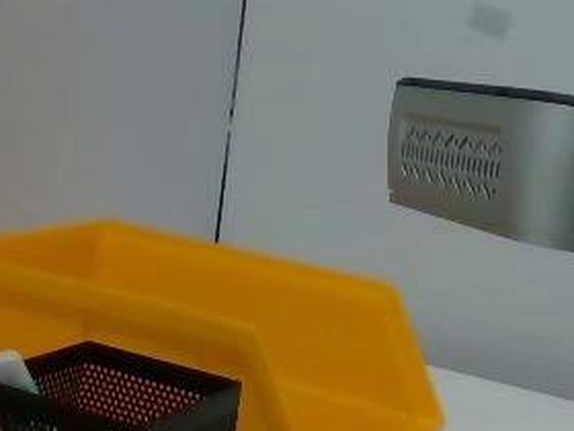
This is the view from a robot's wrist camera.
Question: Could you estimate how far the wall at (488, 19) is from the camera? I need it in cm.
Answer: 94.3 cm

Question: Point (203, 185) is how far from the camera? I need it in cm.
Answer: 98.9 cm

Question: Is point (499, 300) in excess of 60 cm from the lens?
Answer: Yes

Question: What distance is point (480, 249) from the camera at? I need it in cm.
Answer: 96.8 cm

Question: Is it the case that point (62, 202) is closer to the camera than point (238, 204)?
Answer: Yes

